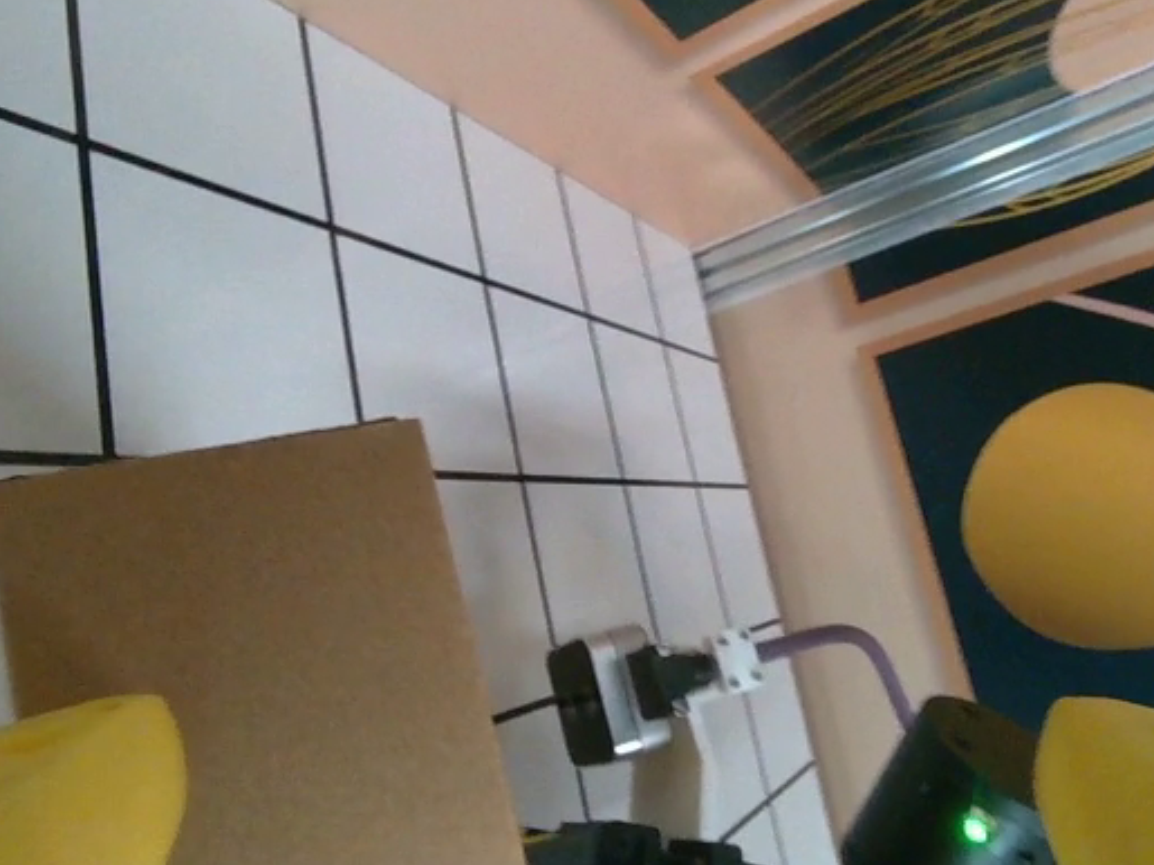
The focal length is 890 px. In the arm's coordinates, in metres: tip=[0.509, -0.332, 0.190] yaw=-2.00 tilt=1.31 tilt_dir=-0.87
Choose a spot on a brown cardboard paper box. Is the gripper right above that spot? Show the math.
Brown cardboard paper box: pixel (265, 586)
Where the gripper would land: (241, 798)
Error right in the picture ≈ -0.006 m (as if seen from straight overhead; perspective puts the point's pixel right of the landing spot)
Error up in the picture ≈ 0.028 m
Picture right, in the arm's axes = (cos(yaw), sin(yaw)) = (cos(-2.00), sin(-2.00)) = (-0.416, -0.909)
Picture up, in the arm's axes = (-sin(yaw), cos(yaw)) = (0.909, -0.416)
Move = error right · picture right + error up · picture up = -0.006 · (-0.416, -0.909) + 0.028 · (0.909, -0.416) = (0.028, -0.006) m
Goal = tip + move = (0.509, -0.332) + (0.028, -0.006) = (0.537, -0.338) m
Distance to move = √(0.028² + (-0.006)²) = 0.029 m
Lined up (within 0.02 m)? 0.029 ≥ 0.02, so no
